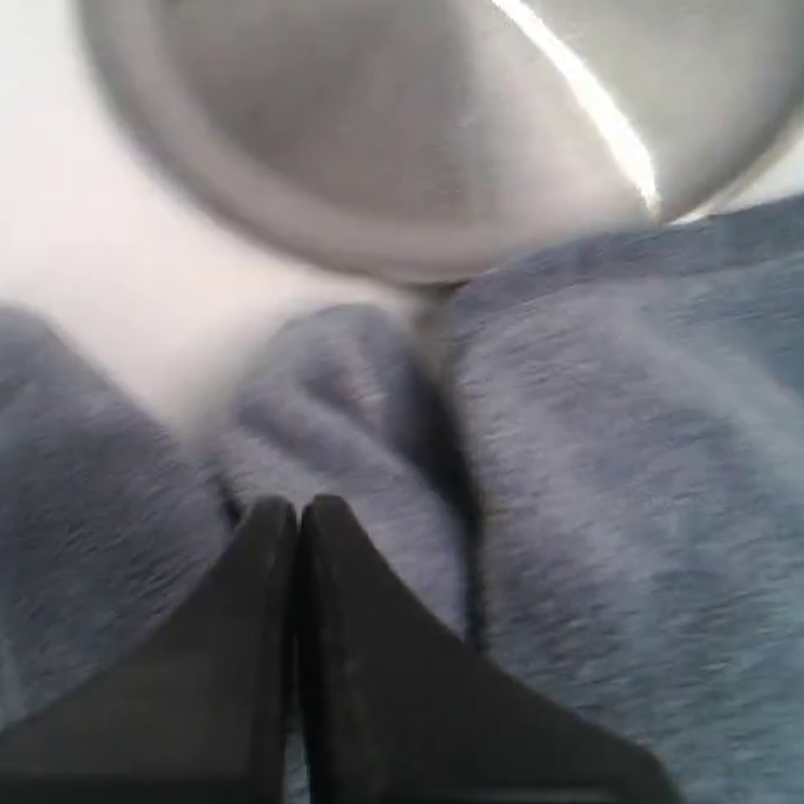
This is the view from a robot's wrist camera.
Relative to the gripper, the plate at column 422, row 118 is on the right.
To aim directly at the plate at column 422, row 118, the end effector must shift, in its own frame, up.
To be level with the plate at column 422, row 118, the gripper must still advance 18.3 cm.
